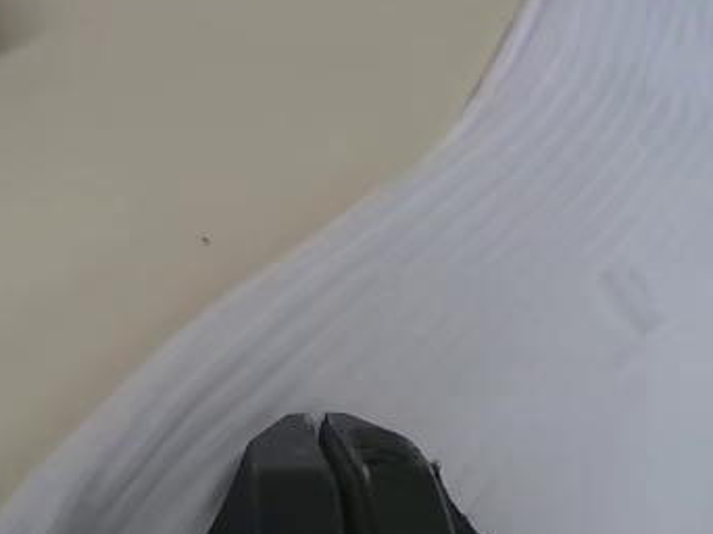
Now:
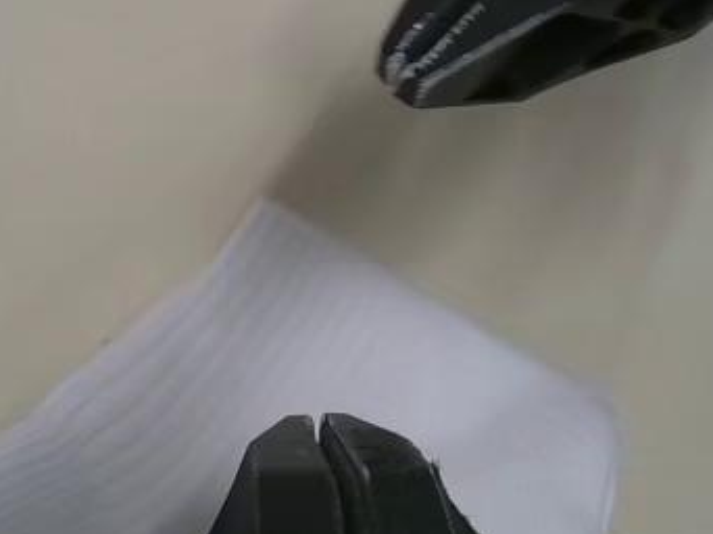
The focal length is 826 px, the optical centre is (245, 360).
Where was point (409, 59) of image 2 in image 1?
moved
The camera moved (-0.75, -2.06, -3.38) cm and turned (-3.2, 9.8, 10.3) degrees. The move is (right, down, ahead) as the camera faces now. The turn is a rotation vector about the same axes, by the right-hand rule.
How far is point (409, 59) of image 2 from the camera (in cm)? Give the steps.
Same point in image 1: it moved, so can't triangulate
Estimated depth: about 9.0 cm
